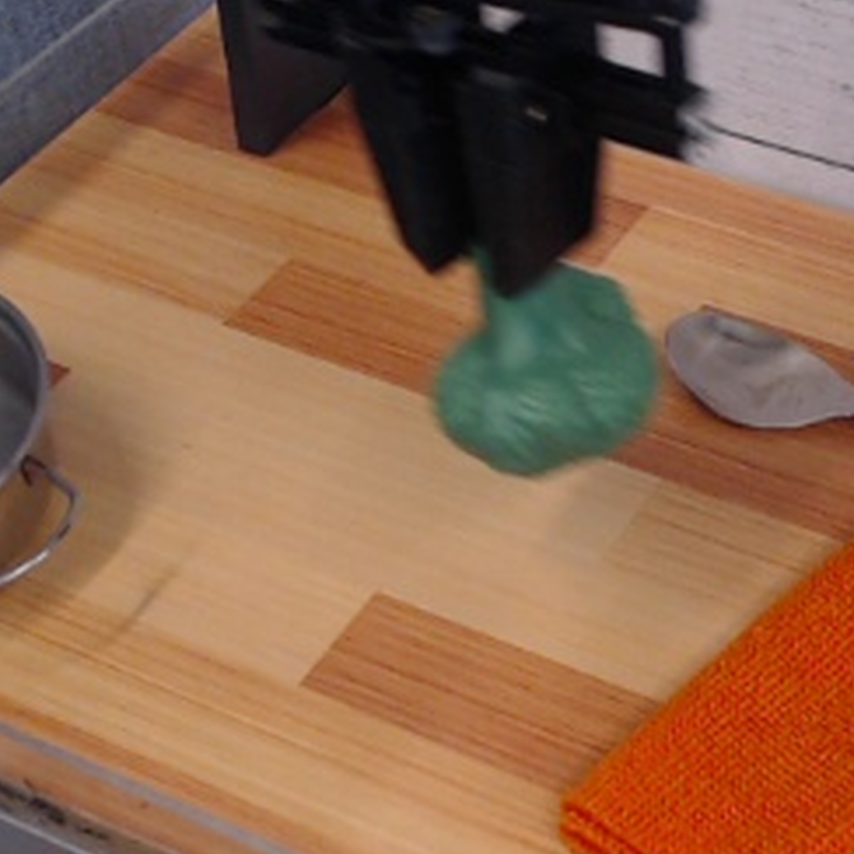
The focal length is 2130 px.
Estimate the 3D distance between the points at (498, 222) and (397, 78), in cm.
3.3
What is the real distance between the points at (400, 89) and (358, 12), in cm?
1.7
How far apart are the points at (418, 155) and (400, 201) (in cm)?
1.1
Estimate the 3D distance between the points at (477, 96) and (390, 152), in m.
0.031
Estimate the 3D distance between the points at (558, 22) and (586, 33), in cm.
0.8
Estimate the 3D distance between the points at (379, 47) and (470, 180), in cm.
4.0
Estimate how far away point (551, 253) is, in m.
0.426
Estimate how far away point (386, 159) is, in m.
0.416
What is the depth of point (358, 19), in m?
0.404
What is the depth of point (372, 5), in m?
0.405
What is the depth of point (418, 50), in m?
0.406
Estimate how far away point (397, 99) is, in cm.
40.5
